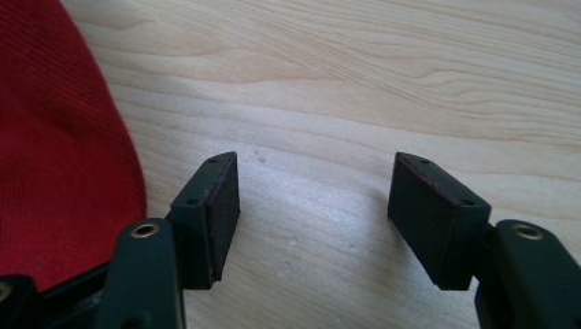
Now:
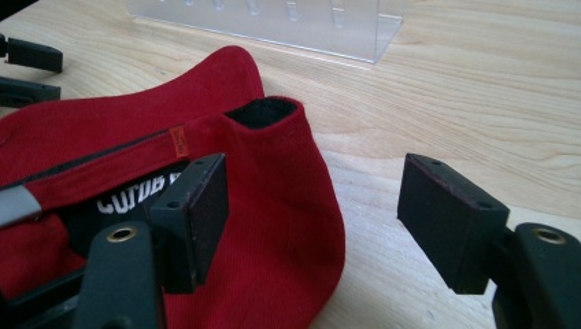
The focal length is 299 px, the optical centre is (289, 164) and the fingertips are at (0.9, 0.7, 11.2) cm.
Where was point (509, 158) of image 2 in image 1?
[387, 76]
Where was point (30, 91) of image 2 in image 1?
out of view
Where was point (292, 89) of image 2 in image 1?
[138, 5]
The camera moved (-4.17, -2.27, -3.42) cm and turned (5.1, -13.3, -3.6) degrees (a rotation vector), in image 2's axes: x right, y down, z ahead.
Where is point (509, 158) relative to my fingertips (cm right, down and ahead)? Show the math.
Match in image 1: (387, 76)
Lens distortion: small
With the camera's turn undone = (387, 76) rotated by (-5.1, 13.3, 3.6) degrees = (474, 105)
Shift in y = 105 − 158 = -53 px
Pixels from centre = 105 − 164 = -59 px
Depth = (focal length × move down − pixels from centre × move ahead) / shift = (299 × (-2.27) − (-59) × (-3.42)) / (-53) = (-678.73 − 201.78) / (-53) = -880.51 / (-53) = 16.6 cm
Right of the camera = (x − centre x) × depth / focal length = (509 − 289) × 16.6 / 299 = 12.2 cm
Down from the camera = (y − centre y) × depth / focal length = (158 − 164) × 16.6 / 299 = -0.3 cm
Offset = (right, down, depth) − fingertips = (12.2, -0.3, 16.6) − (0.9, 0.7, 11.2) = (11.3, -1.0, 5.4) cm
Between the fingers? no
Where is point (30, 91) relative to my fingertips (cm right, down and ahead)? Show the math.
Match in image 1: out of view, so can't triangulate
Estimated depth ≈ 24.1 cm
Right of the camera ≈ -21.1 cm
Down from the camera ≈ -6.0 cm
Offset = (right, down, depth) − fingertips = (-21.1, -6.0, 24.1) − (0.9, 0.7, 11.2) = (-22.0, -6.7, 12.9) cm
Between the fingers? no
